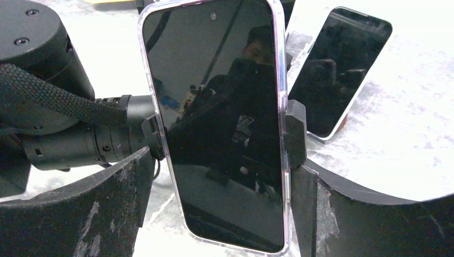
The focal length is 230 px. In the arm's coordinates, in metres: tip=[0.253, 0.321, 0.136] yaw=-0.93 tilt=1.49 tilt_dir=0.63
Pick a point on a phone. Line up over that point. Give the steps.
Phone: at (355, 34)
Going straight down, the gripper lands at: (222, 156)
Offset right in the picture ~ 0.144 m
Offset up in the picture ~ 0.162 m
Picture right, in the arm's axes = (cos(yaw), sin(yaw)) = (cos(-0.93), sin(-0.93)) = (0.598, -0.802)
Picture up, in the arm's axes = (-sin(yaw), cos(yaw)) = (0.802, 0.598)
Move = offset right * picture right + offset up * picture up = 0.144 * (0.598, -0.802) + 0.162 * (0.802, 0.598) = (0.216, -0.019) m
Goal = tip + move = (0.253, 0.321) + (0.216, -0.019) = (0.469, 0.302) m
Length of the move = sqrt(0.216**2 + (-0.019)**2) = 0.217 m
Lined up already (within 0.02 m)? 0.217 >= 0.02, so no
